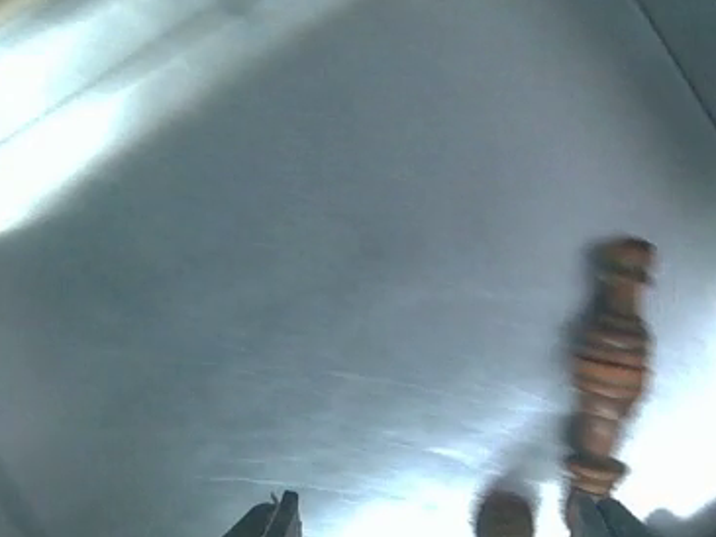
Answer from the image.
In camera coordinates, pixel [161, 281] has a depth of 18 cm.
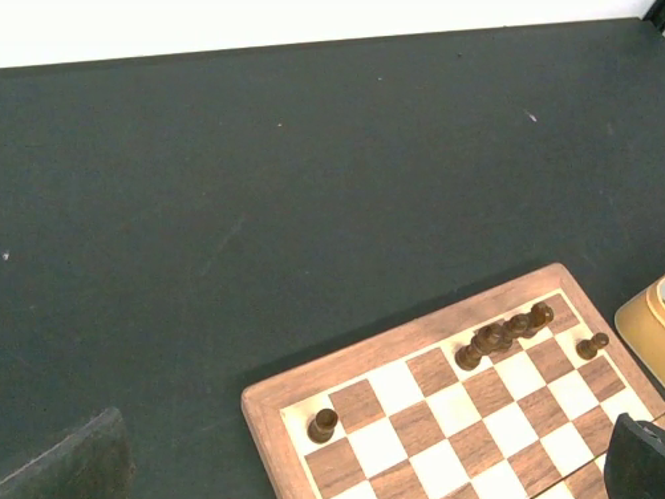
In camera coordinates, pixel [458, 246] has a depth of 46 cm.
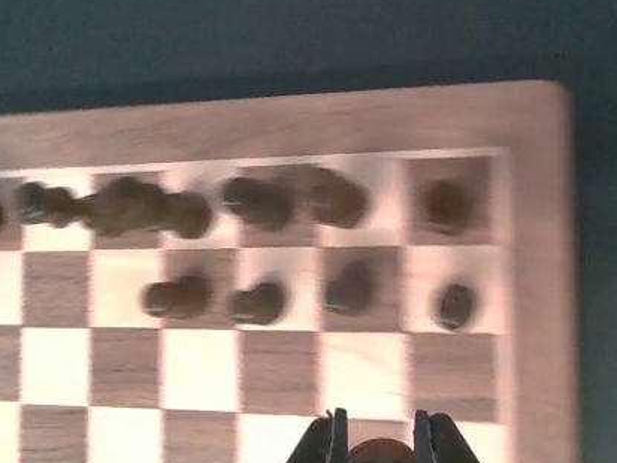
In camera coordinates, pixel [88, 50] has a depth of 27 cm.
